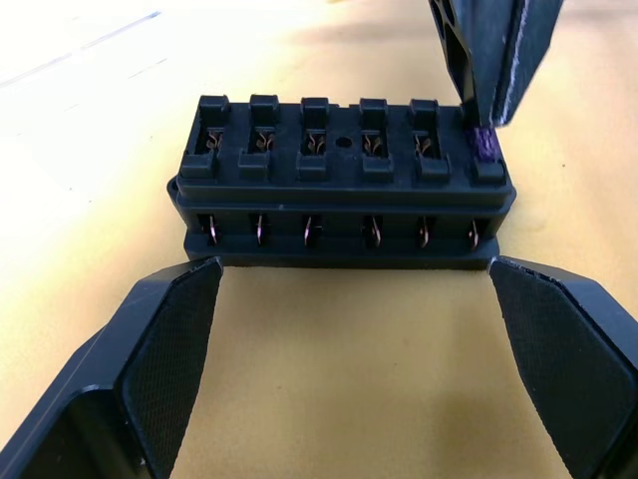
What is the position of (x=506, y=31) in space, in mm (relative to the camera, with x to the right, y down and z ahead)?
(42, -46, 88)

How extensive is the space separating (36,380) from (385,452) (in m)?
0.095

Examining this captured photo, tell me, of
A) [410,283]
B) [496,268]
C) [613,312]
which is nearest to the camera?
[613,312]

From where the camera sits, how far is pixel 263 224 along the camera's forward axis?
0.113 meters

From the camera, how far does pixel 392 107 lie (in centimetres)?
11.9

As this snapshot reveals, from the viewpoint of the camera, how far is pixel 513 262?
90mm

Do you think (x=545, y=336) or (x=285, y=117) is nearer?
(x=545, y=336)

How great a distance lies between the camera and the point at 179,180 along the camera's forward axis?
0.352ft

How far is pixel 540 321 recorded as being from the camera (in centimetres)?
7.8

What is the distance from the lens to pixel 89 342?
61 mm

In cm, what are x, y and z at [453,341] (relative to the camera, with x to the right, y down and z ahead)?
(3.6, 2.9, 10.7)

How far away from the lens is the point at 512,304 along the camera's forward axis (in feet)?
0.290

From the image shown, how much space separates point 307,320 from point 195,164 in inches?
2.10

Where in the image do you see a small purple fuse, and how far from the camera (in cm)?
[483,144], 10.5 cm

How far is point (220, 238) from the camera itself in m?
0.115

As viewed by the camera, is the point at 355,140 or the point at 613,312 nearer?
the point at 613,312

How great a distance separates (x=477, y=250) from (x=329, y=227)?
0.143 feet

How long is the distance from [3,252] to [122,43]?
124mm
